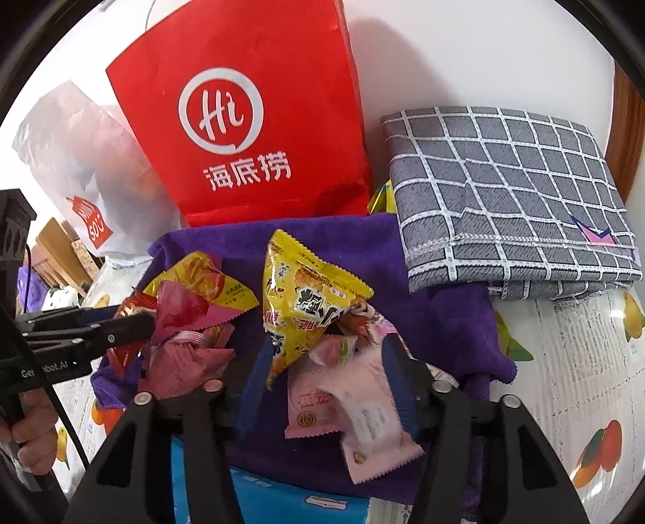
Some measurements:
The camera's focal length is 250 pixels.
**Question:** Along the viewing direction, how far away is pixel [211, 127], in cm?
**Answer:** approximately 17.3 centimetres

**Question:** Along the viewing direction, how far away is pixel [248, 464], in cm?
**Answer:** approximately 10.8 centimetres

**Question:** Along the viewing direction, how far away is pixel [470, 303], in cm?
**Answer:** approximately 14.8 centimetres

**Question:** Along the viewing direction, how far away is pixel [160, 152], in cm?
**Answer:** approximately 19.2 centimetres

